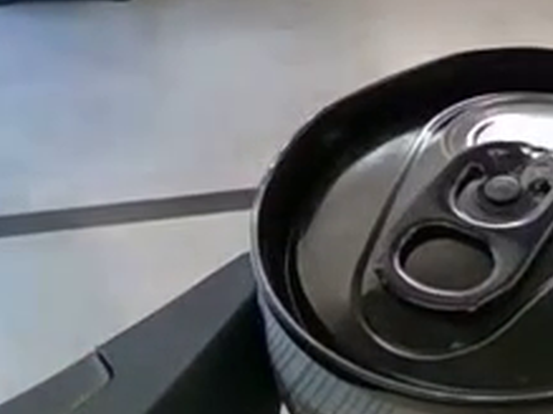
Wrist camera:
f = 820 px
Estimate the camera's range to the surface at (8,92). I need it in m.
2.428m.
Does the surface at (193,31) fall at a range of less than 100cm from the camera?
No.
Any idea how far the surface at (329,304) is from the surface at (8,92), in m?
2.469m.
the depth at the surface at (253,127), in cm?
216.3cm.
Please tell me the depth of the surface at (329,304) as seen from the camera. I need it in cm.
8.9cm.
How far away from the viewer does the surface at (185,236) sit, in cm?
188.8cm.
